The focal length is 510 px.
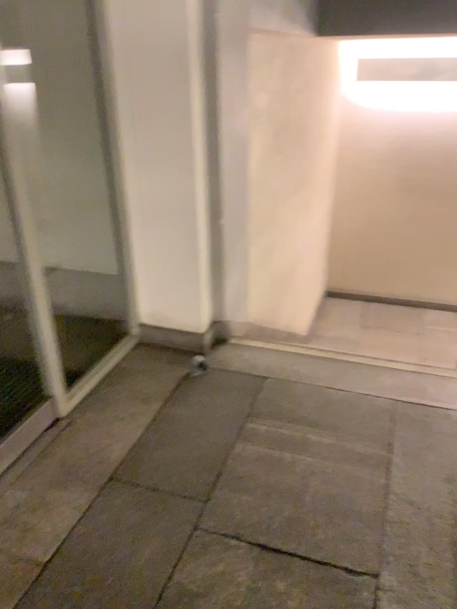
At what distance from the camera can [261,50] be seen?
2395mm

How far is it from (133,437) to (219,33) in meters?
1.66

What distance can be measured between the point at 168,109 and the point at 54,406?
1.32m

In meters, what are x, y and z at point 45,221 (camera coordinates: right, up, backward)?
(-0.96, 0.40, -2.68)

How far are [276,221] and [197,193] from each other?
2.30 feet

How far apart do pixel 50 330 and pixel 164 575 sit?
1.06m

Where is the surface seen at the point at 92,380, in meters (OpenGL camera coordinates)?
(-0.60, -0.37, -2.27)

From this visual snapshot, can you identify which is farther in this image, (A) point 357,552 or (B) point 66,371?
(B) point 66,371

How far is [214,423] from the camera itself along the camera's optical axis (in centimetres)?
205

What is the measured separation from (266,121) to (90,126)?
86 cm

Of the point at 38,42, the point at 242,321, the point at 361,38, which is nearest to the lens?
the point at 38,42

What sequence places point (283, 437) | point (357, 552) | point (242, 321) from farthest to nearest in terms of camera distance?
point (242, 321), point (283, 437), point (357, 552)

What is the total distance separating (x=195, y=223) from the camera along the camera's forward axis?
2.34 meters

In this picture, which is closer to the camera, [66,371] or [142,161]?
[142,161]

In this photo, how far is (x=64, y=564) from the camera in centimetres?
149

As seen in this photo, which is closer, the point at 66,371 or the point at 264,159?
the point at 66,371

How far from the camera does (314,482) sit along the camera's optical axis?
5.73ft

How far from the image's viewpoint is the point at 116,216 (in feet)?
8.36

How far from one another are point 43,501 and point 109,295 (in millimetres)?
1289

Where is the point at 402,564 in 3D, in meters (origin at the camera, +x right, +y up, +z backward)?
(0.50, -0.76, -1.46)

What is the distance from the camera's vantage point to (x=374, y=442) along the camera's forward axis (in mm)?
1926

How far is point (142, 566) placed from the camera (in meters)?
1.47

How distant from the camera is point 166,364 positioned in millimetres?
2463
